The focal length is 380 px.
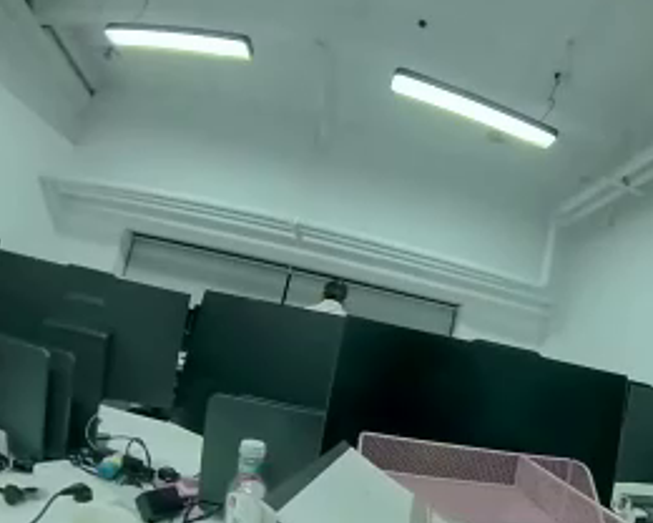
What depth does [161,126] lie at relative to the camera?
358.5cm

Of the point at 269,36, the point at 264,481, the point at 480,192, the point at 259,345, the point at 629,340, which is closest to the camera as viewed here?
the point at 264,481

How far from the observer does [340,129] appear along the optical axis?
11.574ft

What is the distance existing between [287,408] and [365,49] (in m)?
2.840

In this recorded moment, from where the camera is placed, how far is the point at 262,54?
10.293 ft

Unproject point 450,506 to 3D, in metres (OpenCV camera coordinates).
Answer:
(0.127, 0.284, 0.366)

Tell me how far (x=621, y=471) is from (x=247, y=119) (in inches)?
145.97

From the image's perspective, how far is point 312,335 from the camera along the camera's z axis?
0.909m

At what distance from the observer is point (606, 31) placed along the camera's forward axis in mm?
1840

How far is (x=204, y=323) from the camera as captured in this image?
105.0 cm

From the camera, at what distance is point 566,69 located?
2244 millimetres

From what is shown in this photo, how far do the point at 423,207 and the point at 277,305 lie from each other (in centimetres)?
266.8

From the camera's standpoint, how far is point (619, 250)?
99.65 inches

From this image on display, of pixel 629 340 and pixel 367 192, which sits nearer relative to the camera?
pixel 629 340

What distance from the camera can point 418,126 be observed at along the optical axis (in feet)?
11.012

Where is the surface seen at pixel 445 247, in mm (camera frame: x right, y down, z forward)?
(1037, -146, 3312)

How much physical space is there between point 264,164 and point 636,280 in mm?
3232

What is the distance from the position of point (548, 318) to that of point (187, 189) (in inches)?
140.02

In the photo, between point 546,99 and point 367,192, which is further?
point 367,192

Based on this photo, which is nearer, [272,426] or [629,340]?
[272,426]

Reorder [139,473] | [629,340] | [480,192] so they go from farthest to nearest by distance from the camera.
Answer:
1. [480,192]
2. [629,340]
3. [139,473]

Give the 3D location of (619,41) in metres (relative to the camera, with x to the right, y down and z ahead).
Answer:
(1.665, -1.533, 1.842)

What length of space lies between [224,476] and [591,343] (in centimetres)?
301.1
